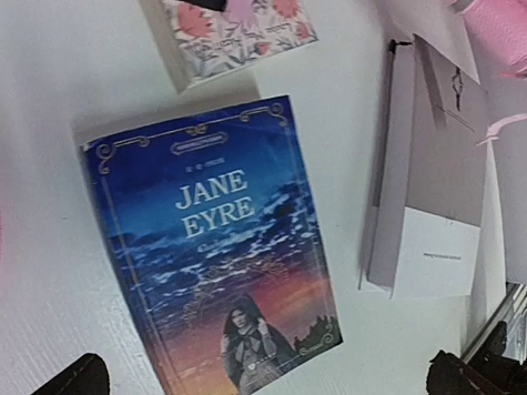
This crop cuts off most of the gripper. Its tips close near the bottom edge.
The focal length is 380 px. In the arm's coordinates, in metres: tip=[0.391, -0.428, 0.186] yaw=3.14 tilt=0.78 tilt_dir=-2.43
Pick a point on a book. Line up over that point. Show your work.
Book: at (210, 249)
Going straight down, the gripper lands at: (126, 278)
Offset right in the picture ≈ 0.057 m
Offset up in the picture ≈ 0.016 m
Picture right, in the arm's axes = (cos(yaw), sin(yaw)) = (cos(3.14), sin(3.14)) = (-1.000, 0.002)
Picture up, in the arm's axes = (-sin(yaw), cos(yaw)) = (-0.002, -1.000)
Move = offset right × picture right + offset up × picture up = 0.057 × (-1.000, 0.002) + 0.016 × (-0.002, -1.000) = (-0.057, -0.016) m
Target = tip + move = (0.391, -0.428) + (-0.057, -0.016) = (0.334, -0.444) m
Length of the move = √((-0.057)² + (-0.016)²) = 0.059 m
Lined up before the move (within 0.02 m)? 0.059 ≥ 0.02, so no
